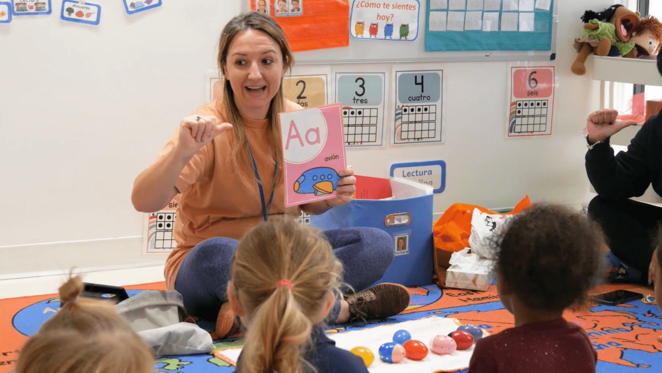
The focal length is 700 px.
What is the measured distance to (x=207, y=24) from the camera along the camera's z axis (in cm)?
288

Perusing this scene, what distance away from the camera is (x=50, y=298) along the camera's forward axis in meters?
2.52

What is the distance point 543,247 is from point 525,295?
9 centimetres

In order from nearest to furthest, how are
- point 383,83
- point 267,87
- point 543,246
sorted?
point 543,246
point 267,87
point 383,83

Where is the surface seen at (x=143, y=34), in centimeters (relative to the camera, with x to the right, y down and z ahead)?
(-75, -61, 279)

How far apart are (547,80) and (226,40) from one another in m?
2.02

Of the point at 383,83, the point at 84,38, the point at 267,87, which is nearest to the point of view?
the point at 267,87

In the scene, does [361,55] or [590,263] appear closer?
[590,263]

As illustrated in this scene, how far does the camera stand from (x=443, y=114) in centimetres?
337

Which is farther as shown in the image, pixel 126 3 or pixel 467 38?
pixel 467 38

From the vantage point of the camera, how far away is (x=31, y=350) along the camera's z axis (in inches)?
32.8

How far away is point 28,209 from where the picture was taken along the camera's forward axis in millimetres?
2744

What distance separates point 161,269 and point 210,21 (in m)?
1.06

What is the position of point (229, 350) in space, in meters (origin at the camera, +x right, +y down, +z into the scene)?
(-0.29, 0.46, 1.96)

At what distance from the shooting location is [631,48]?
3.44m

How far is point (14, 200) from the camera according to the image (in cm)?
272

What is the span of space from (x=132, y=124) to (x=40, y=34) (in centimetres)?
48

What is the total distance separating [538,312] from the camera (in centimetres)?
119

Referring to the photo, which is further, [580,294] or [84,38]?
[84,38]

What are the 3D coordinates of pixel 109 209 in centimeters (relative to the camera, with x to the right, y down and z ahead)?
(-91, 10, 286)

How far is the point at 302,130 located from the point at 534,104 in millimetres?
1870

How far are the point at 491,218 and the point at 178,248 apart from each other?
1308 mm

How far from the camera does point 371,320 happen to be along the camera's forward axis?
2.28m
